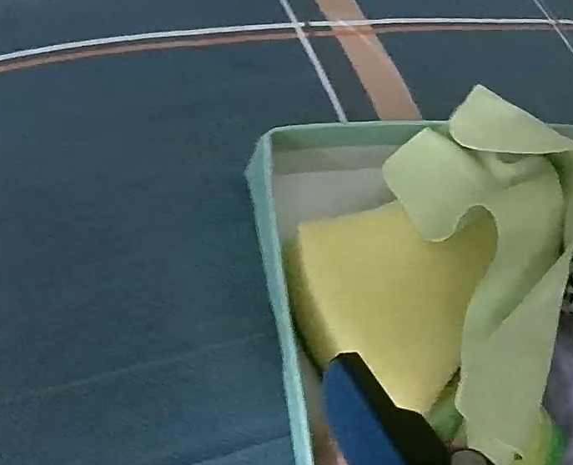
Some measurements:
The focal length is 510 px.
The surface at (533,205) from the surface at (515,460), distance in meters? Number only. 0.09
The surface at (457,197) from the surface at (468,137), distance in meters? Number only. 0.03
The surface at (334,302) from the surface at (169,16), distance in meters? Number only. 0.16
